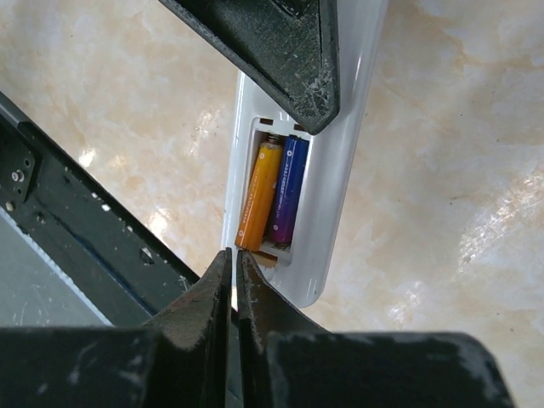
Please tell me the depth of point (x=520, y=366) as seen from the camera. Give it in cm.

24.6

At what distance from the camera does point (x=272, y=119) appear? Give it in cm.

13.6

How far is point (x=165, y=230) from me, looking through this camera? Give it in cm.

33.6

Compute the depth of point (x=13, y=121) in camera coordinates. Give it in cm.

38.4

Point (x=70, y=303) further away than point (x=201, y=151)? (Y/N)

Y

How far does point (x=324, y=195) lie from the point of view of this shot? Give it in cm.

13.9

